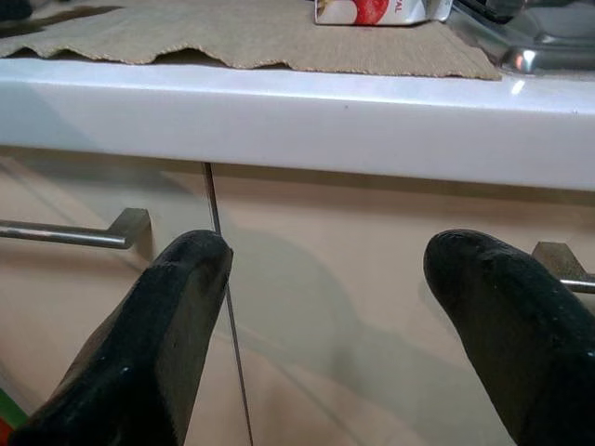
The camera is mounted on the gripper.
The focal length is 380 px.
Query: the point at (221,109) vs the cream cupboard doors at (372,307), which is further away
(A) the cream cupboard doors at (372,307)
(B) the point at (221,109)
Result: (A) the cream cupboard doors at (372,307)
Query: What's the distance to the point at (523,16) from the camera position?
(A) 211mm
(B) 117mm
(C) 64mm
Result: (A) 211mm
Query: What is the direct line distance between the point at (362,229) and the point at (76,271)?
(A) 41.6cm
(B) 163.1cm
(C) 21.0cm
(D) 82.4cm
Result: (C) 21.0cm
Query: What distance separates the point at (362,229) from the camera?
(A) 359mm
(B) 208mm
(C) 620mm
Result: (B) 208mm
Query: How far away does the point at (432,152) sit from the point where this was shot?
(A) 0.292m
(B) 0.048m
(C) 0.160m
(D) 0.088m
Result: (C) 0.160m
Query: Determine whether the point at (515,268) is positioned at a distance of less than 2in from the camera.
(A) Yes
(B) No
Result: (B) No
